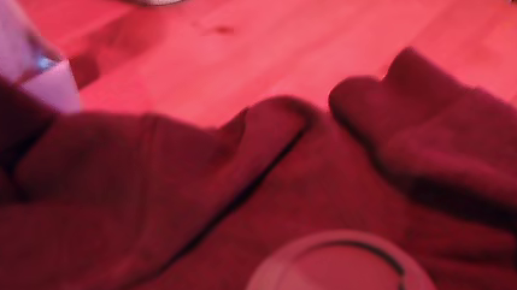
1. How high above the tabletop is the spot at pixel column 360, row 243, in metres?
0.164 m
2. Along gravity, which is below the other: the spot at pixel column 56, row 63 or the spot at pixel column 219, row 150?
the spot at pixel column 219, row 150
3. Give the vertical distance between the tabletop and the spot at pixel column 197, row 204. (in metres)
0.030 m
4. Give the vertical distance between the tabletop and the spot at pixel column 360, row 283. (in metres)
0.164 m
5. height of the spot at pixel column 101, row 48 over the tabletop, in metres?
0.000 m
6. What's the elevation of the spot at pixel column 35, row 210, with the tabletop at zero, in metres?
0.018 m
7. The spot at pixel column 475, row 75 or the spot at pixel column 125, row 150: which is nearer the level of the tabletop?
the spot at pixel column 475, row 75
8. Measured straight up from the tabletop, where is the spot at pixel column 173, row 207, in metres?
0.031 m
